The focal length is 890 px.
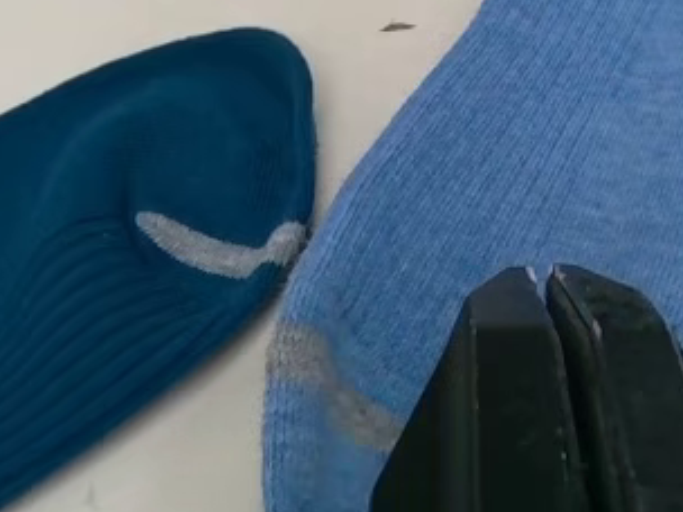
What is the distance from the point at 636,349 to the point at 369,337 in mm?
66

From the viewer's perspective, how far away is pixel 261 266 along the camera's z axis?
0.154 metres

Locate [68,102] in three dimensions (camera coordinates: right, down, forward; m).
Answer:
(-0.056, -0.032, 0.189)

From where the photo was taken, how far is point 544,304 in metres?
0.083

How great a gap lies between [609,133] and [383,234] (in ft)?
0.144

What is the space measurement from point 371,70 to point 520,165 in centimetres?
6.0

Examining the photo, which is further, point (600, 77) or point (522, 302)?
point (600, 77)

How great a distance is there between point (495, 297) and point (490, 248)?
5.8 centimetres

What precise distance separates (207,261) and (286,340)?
0.030 metres

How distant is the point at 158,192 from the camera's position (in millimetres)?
171

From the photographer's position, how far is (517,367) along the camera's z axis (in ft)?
0.230

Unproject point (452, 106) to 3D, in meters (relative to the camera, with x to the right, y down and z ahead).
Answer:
(0.020, -0.027, 0.155)

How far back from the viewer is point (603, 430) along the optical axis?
0.064 meters

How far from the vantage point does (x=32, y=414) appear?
155mm

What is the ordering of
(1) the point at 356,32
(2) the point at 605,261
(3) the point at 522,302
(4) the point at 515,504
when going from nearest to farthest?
(4) the point at 515,504 → (3) the point at 522,302 → (2) the point at 605,261 → (1) the point at 356,32

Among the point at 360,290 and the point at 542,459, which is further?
the point at 360,290

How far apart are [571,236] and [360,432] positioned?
0.149 ft

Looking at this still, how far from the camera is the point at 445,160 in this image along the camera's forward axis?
149 millimetres

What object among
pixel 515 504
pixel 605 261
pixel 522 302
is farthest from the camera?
pixel 605 261

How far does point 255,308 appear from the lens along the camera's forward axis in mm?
153

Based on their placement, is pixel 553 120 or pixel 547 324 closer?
pixel 547 324

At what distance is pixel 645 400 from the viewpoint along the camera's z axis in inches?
2.59

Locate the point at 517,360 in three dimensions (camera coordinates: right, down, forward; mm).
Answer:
(14, 8, 71)
